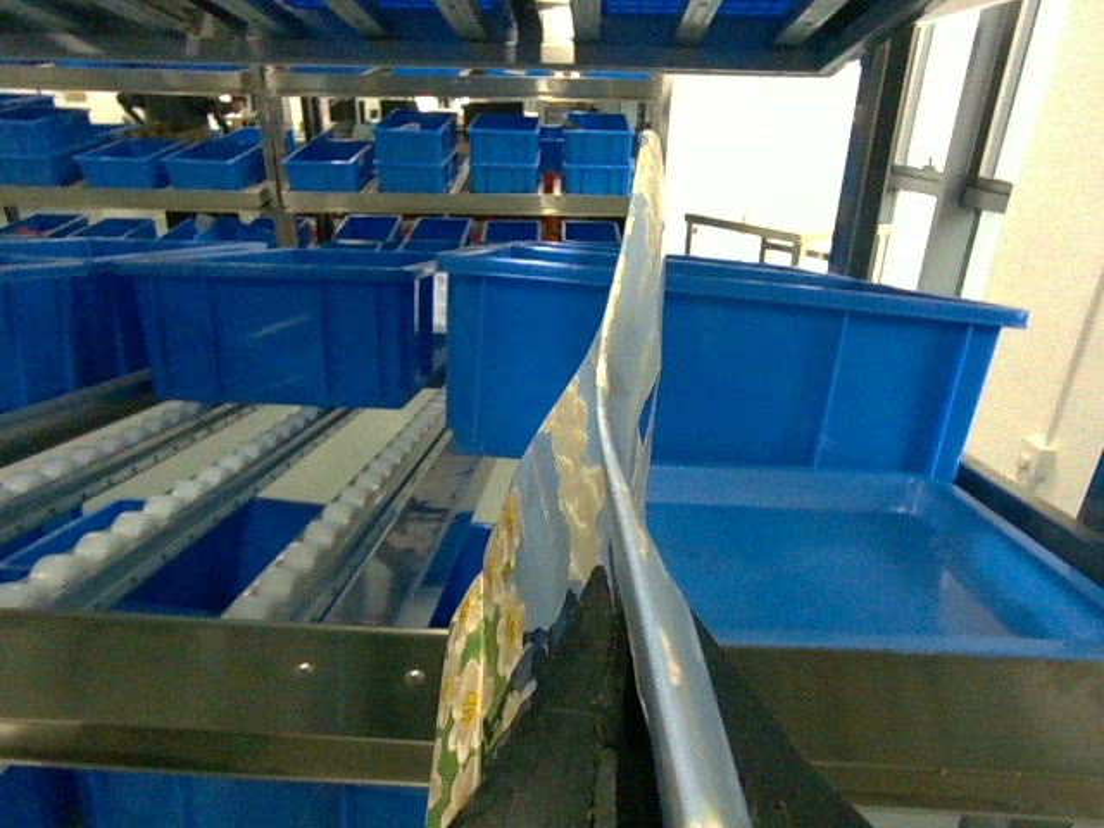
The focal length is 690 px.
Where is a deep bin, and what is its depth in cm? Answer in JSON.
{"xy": [323, 326], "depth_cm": 77.3}
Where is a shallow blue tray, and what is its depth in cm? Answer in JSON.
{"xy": [784, 556], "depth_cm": 48.0}
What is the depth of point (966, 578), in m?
0.46
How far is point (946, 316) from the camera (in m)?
0.51
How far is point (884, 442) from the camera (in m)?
0.55
